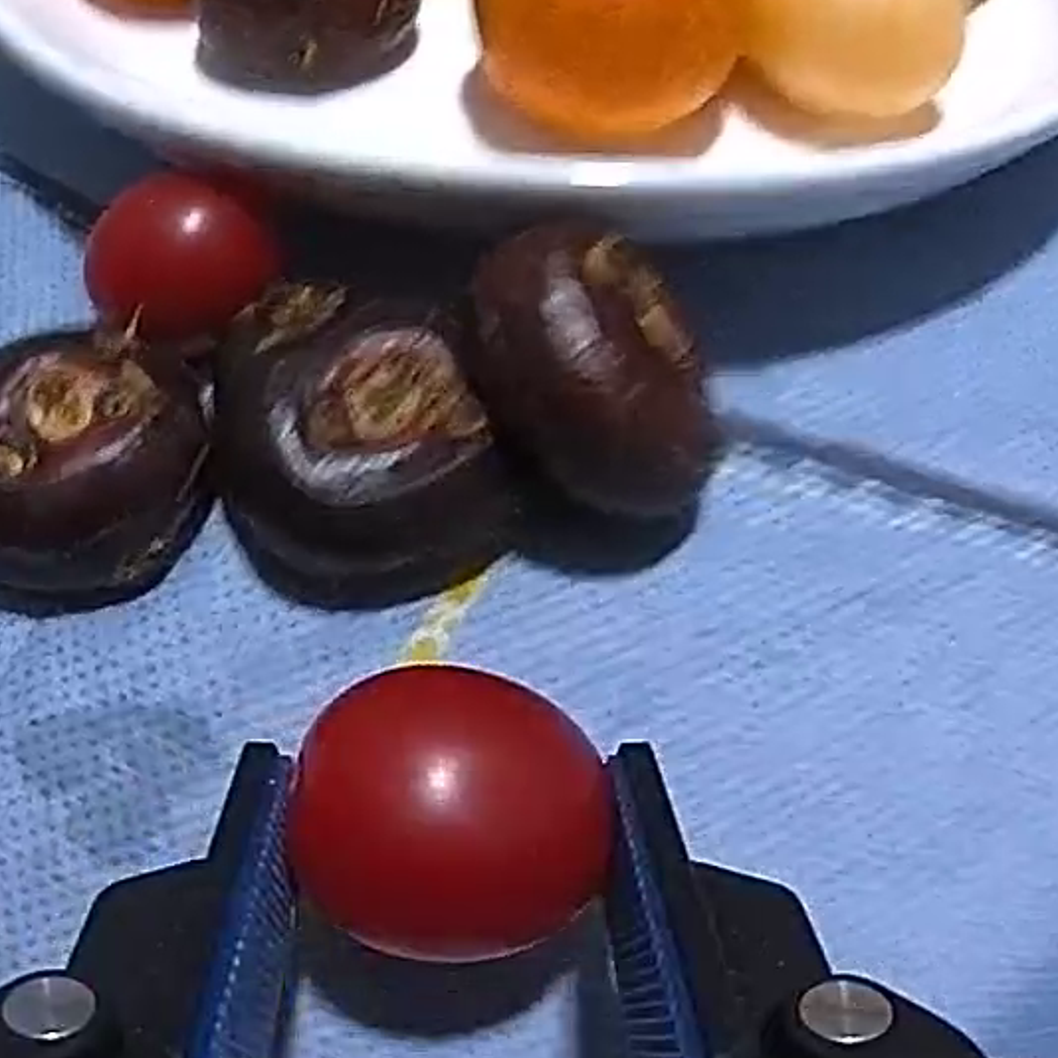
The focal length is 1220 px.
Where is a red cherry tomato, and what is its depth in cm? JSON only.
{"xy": [448, 807], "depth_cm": 10.7}
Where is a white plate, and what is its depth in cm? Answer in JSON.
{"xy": [470, 173], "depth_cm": 16.0}
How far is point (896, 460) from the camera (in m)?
0.176
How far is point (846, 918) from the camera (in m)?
0.135
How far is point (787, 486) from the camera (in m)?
0.174
